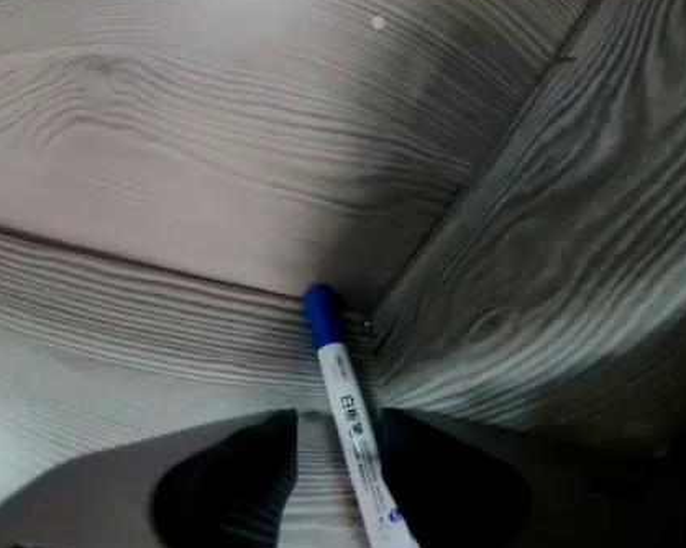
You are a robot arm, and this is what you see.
Input: Find the depth of the surface at [224, 358].
A. 10.1 cm
B. 5.2 cm
Output: A
Input: Depth to the surface at [281, 328], please.
A. 19.0 cm
B. 12.3 cm
Output: B
Input: distance from camera to the surface at [245, 284]?
A. 12.4 cm
B. 5.8 cm
Output: A
Input: Tell me how far into the scene the surface at [207, 289] sits, measured from the camera.
A. 5.8 cm
B. 11.5 cm
C. 23.0 cm
Output: B
